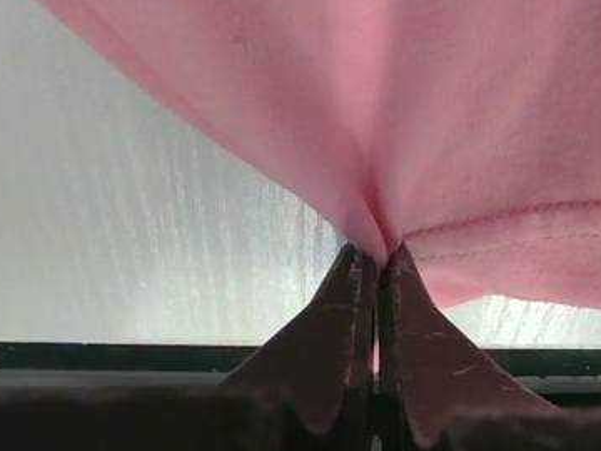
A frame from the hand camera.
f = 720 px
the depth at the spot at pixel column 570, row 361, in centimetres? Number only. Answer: 17.8
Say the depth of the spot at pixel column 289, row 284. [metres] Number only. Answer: 0.159
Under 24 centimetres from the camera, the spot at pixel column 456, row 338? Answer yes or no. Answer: yes
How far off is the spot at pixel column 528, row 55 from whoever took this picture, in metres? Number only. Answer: 0.115
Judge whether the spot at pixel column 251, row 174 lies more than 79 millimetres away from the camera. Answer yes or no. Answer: yes
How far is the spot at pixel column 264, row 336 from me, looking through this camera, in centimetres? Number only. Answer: 17.2
